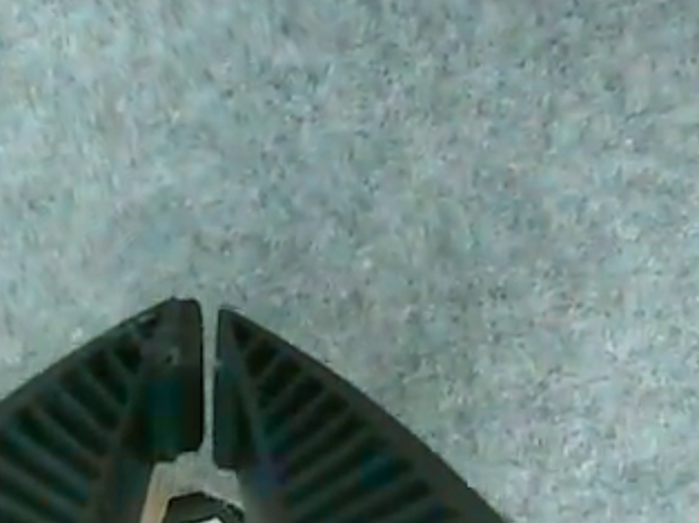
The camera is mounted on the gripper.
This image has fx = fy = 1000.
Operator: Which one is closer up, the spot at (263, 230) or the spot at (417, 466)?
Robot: the spot at (417, 466)
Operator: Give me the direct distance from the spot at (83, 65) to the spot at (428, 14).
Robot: 0.079 metres
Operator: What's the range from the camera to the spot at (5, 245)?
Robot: 0.229 metres
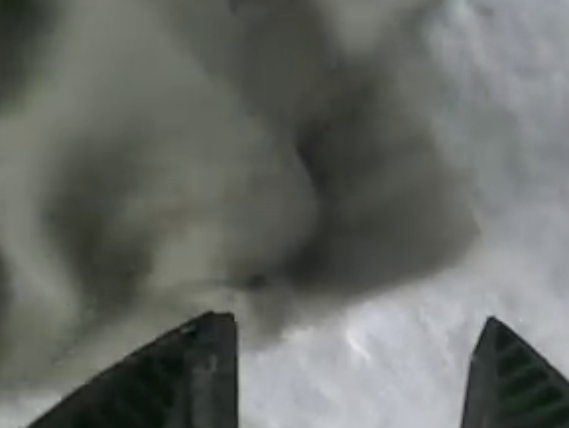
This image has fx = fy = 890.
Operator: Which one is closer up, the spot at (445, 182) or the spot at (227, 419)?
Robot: the spot at (227, 419)
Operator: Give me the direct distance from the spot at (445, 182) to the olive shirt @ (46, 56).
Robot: 0.070 metres
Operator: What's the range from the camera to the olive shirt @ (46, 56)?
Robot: 0.138 metres
